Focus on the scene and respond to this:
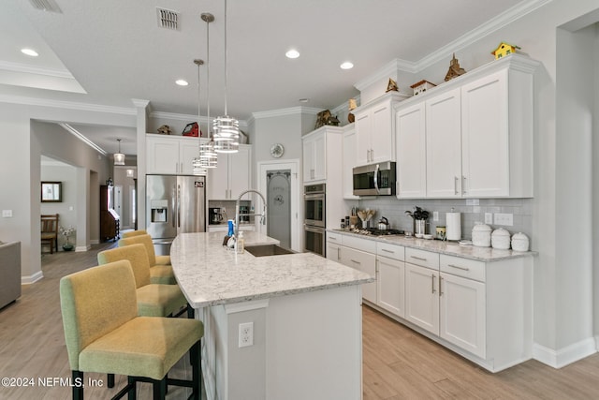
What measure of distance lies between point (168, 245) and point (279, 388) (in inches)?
159

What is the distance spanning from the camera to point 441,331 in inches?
105

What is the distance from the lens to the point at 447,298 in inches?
103

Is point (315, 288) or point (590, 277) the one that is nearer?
point (315, 288)

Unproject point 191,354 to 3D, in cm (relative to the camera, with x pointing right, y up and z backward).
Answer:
(-64, -92, -180)

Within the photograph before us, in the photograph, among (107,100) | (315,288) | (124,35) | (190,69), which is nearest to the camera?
(315,288)

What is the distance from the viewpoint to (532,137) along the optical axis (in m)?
2.55

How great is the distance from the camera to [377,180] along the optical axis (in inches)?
149

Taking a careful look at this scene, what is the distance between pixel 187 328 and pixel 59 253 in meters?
8.13

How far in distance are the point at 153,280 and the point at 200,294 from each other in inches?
63.7

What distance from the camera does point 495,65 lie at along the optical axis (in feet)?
8.14

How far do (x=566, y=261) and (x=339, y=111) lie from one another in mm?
3887

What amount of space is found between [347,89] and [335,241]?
2.28 m

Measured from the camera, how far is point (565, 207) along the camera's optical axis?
245 centimetres

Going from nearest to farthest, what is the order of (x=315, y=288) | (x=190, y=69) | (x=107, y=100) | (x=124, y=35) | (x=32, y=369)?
(x=315, y=288) → (x=32, y=369) → (x=124, y=35) → (x=190, y=69) → (x=107, y=100)

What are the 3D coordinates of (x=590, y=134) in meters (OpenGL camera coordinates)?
(2.49, 0.56, -2.60)

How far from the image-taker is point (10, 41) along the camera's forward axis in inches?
137

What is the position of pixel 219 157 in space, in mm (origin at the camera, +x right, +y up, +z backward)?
(-1515, 797, -5746)

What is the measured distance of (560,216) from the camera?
243 cm

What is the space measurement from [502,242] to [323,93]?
3.22 metres

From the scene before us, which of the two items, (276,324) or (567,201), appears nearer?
(276,324)

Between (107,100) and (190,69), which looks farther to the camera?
(107,100)

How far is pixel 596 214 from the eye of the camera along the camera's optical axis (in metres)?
2.60
